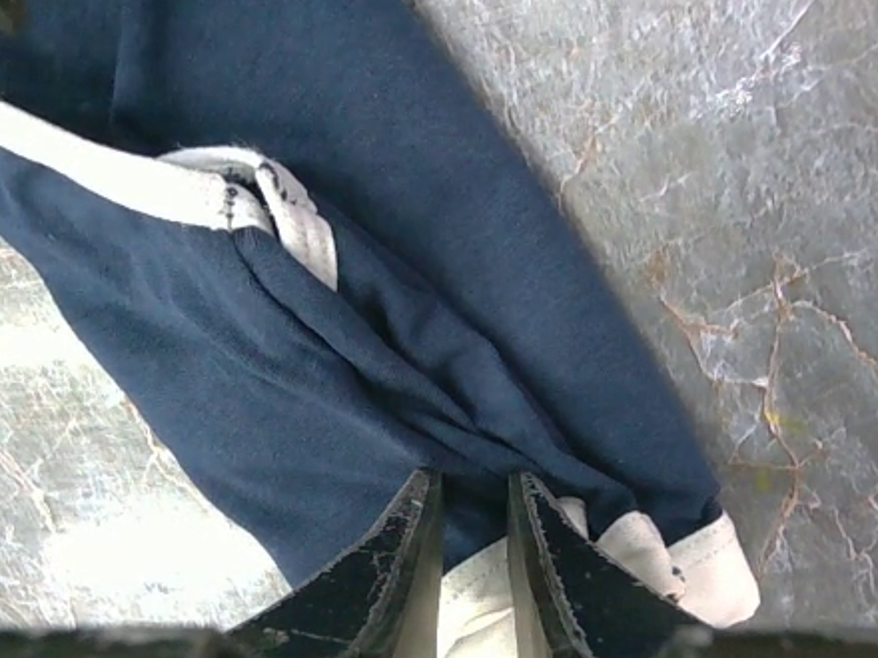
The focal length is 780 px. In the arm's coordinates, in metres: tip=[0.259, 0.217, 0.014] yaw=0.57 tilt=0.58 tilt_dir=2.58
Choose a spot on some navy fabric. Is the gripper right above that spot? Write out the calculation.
Navy fabric: pixel (475, 351)
Spot straight below the gripper: (477, 491)
Offset right in the picture ≈ 0.001 m
Offset up in the picture ≈ 0.029 m
Picture right, in the arm's axes = (cos(yaw), sin(yaw)) = (cos(0.57), sin(0.57)) = (0.842, 0.540)
Picture up, in the arm's axes = (-sin(yaw), cos(yaw)) = (-0.540, 0.842)
Move = offset right × picture right + offset up × picture up = 0.001 × (0.842, 0.540) + 0.029 × (-0.540, 0.842) = (-0.015, 0.025) m
Goal = tip + move = (0.259, 0.217) + (-0.015, 0.025) = (0.244, 0.242) m
Length of the move = √((-0.015)² + 0.025²) = 0.029 m
Lined up (within 0.02 m)? 0.029 ≥ 0.02, so no
